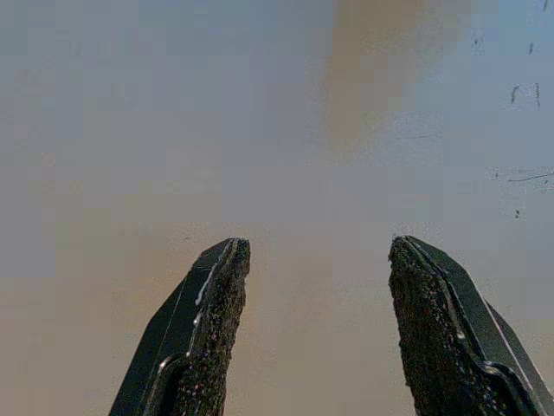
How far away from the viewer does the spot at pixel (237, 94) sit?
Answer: about 15.1 centimeters
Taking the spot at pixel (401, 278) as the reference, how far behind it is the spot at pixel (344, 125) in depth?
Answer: about 5.4 centimeters
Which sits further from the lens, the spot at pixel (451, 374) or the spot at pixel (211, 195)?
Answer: the spot at pixel (211, 195)
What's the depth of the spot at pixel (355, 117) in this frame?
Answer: about 15.4 centimeters
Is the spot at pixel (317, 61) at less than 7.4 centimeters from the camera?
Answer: no
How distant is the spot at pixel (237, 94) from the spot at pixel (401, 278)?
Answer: about 10.1 centimeters
